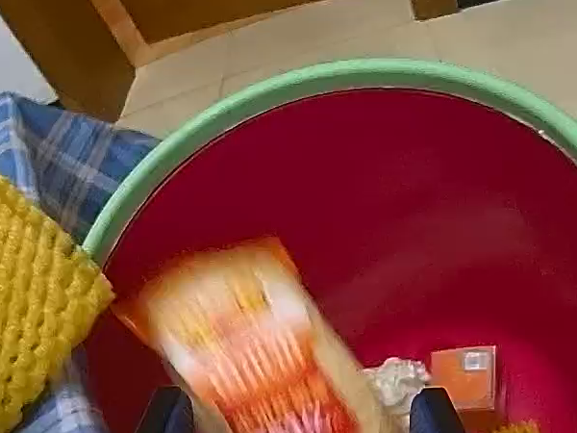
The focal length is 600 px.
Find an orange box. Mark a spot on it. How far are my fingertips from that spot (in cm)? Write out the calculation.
Where the fingertips would meet: pixel (309, 413), depth ≈ 12.9 cm
Orange box: pixel (469, 369), depth ≈ 36.6 cm
Forward = object depth − fingertip depth = 36.6 − 12.9 = 23.7 cm
Right of the fingertips ≈ 10.5 cm
Down from the fingertips ≈ 4.1 cm
Straight-line distance = √(forward² + right² + down²) = √(23.7² + 10.5² + 4.1²) = 26.2 cm
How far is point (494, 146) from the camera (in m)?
0.244
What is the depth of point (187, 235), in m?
0.294
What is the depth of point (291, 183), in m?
0.300
